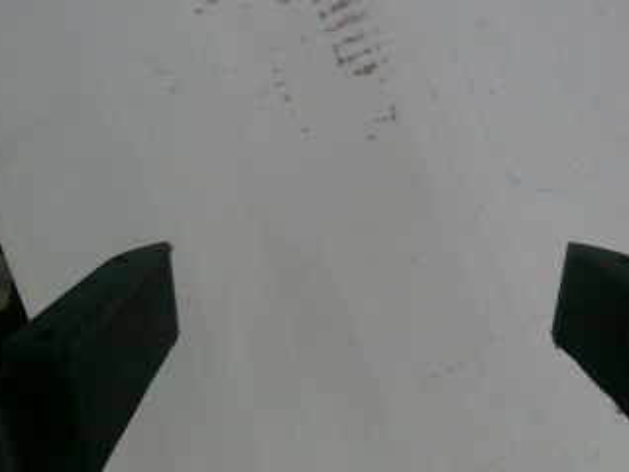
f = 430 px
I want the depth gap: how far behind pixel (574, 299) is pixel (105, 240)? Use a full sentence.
Pixel (105, 240) is farther from the camera than pixel (574, 299) by 16.2 cm.
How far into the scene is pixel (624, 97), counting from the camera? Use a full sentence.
In this image, the depth of pixel (624, 97) is roughly 29.0 cm.
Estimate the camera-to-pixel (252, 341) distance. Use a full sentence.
Pixel (252, 341) is at a depth of 25.6 cm.
